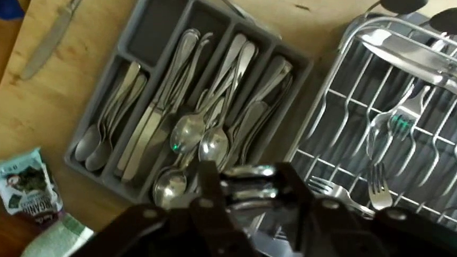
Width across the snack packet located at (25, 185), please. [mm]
90 mm
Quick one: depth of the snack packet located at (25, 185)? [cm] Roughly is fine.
61 cm
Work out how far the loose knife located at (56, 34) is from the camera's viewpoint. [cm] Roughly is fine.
60 cm
